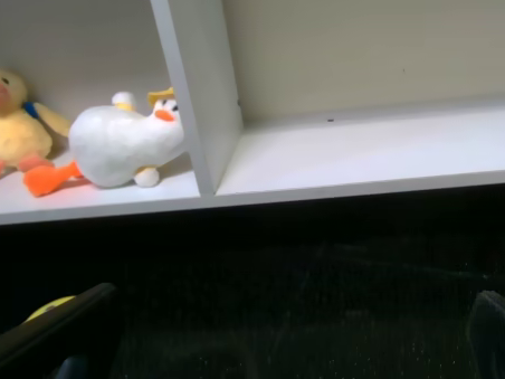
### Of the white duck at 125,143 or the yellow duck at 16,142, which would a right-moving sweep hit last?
the white duck

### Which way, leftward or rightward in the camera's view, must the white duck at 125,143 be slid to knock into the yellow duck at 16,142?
leftward

